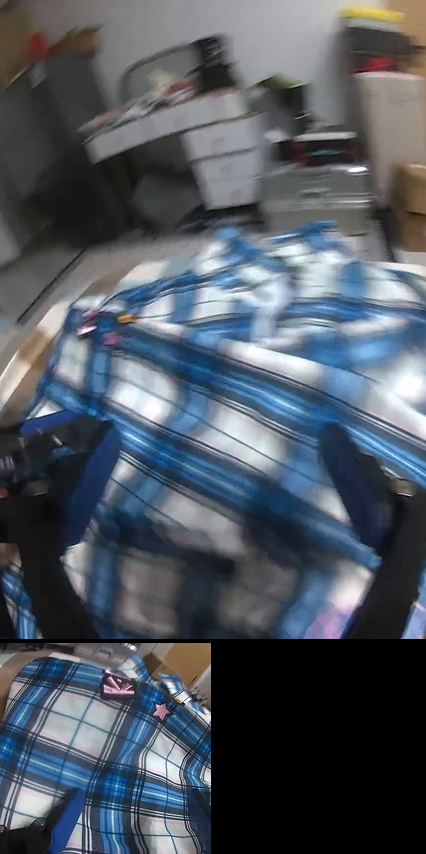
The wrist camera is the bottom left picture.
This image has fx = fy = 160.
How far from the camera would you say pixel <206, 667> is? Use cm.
It's roughly 164.8 centimetres from the lens.

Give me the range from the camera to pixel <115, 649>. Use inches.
Pixel <115, 649> sits about 40.8 inches away.

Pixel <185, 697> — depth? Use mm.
361 millimetres or so.

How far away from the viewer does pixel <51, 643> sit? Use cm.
The camera is 114.7 centimetres from pixel <51, 643>.

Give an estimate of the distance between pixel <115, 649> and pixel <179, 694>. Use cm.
It's about 93.5 centimetres.

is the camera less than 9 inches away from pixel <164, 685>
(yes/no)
No.

